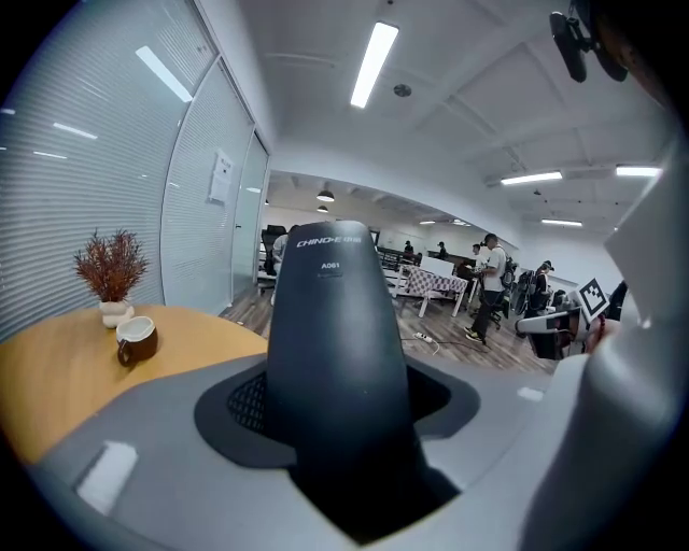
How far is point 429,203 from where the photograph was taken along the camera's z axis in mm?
2879

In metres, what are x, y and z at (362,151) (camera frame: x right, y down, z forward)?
(0.410, -2.174, 2.538)

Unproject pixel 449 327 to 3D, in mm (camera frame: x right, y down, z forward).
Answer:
(1740, 897, 2220)

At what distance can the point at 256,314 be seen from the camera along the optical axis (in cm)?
173.5

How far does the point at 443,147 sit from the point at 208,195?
13.397 feet

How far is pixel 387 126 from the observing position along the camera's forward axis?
2.39 m

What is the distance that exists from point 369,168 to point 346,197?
1.24 meters

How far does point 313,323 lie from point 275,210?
4325 mm

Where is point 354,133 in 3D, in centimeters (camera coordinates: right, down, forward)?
(27.4, -248.6, 242.2)

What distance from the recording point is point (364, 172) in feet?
8.69

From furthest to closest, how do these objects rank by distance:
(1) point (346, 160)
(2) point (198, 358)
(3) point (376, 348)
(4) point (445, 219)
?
(4) point (445, 219)
(1) point (346, 160)
(2) point (198, 358)
(3) point (376, 348)

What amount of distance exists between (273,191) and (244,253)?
2.24 meters

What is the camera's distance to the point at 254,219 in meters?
2.38

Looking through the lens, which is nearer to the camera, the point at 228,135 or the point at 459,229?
the point at 228,135

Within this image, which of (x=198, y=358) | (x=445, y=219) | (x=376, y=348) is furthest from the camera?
(x=445, y=219)

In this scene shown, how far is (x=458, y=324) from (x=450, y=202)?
8.070ft

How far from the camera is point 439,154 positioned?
261.8 cm

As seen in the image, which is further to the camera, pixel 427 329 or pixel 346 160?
pixel 346 160

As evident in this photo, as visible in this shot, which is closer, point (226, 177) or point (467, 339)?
point (226, 177)

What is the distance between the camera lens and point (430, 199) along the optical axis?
2.86 meters

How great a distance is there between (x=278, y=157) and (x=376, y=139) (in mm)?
1810

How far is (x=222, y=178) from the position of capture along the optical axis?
126.0cm

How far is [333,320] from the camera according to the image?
75 millimetres
